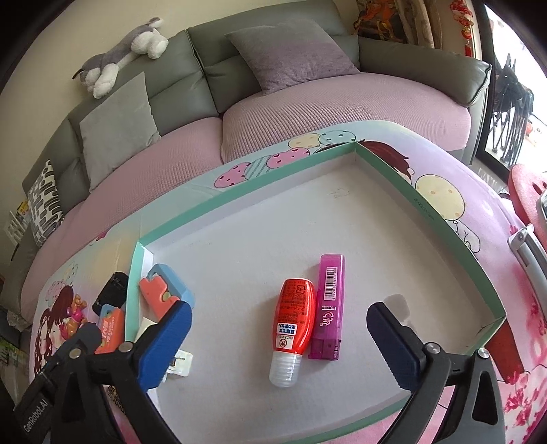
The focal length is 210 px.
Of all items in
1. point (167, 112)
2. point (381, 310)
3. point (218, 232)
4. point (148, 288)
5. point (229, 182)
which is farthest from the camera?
point (167, 112)

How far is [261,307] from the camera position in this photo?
16.3 cm

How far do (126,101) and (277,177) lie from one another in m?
0.850

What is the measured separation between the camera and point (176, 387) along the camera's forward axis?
136 millimetres

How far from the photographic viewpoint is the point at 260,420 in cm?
10.9

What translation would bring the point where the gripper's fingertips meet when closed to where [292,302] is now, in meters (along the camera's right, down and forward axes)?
(0.009, 0.005, 0.009)

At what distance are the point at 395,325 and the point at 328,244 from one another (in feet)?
0.352

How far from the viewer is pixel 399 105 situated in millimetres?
369

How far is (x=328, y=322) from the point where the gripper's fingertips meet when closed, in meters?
0.038

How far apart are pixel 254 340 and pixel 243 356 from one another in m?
0.016

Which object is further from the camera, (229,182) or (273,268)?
(229,182)

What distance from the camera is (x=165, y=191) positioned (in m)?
0.379

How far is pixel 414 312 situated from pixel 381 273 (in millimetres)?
42

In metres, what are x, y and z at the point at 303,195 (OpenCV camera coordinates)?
(0.028, -0.049, 0.221)

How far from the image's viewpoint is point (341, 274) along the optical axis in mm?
150

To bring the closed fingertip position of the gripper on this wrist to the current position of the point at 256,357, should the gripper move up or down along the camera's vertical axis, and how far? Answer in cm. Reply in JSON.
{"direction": "down", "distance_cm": 5.0}

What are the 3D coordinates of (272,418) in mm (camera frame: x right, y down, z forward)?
(-3, 124, 109)

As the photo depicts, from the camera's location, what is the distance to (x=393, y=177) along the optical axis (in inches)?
6.85

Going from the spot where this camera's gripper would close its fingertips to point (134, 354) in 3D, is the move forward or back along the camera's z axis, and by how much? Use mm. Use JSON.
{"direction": "back", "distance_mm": 70}

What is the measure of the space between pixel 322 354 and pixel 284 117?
1.462 feet

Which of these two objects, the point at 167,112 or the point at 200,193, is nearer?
the point at 200,193

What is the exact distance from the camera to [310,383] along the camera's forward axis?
0.391 feet

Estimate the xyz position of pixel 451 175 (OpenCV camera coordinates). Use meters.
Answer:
(0.210, -0.080, 0.180)

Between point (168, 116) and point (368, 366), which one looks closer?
point (368, 366)

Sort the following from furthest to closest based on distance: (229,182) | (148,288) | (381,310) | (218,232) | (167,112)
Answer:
1. (167,112)
2. (229,182)
3. (218,232)
4. (148,288)
5. (381,310)

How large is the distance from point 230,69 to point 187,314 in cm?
91.9

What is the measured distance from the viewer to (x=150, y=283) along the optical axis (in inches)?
7.27
